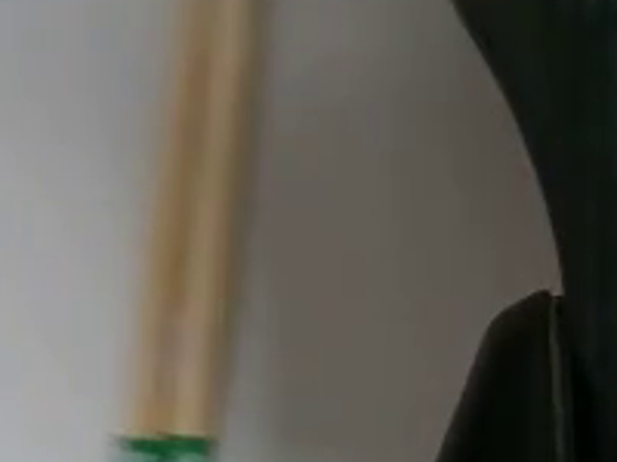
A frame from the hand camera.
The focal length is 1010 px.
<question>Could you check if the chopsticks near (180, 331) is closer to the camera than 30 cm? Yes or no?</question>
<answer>yes</answer>
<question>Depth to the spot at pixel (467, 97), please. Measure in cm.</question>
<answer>16.8</answer>
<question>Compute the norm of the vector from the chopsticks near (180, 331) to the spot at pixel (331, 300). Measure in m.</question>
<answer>0.024</answer>
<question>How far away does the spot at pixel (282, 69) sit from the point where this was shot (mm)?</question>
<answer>176</answer>
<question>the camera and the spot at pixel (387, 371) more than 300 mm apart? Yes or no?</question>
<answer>no</answer>
